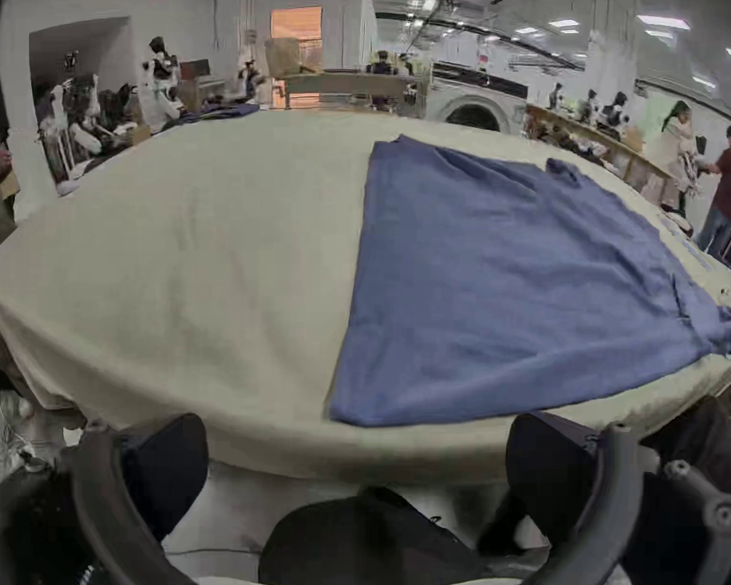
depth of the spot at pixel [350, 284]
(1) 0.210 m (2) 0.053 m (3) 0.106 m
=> (1) 0.210 m
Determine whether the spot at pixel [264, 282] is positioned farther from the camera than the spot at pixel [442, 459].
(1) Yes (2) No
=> (1) Yes
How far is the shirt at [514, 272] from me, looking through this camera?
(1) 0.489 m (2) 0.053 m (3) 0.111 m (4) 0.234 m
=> (4) 0.234 m
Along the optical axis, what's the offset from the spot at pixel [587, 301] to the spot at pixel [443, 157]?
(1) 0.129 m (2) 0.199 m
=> (2) 0.199 m
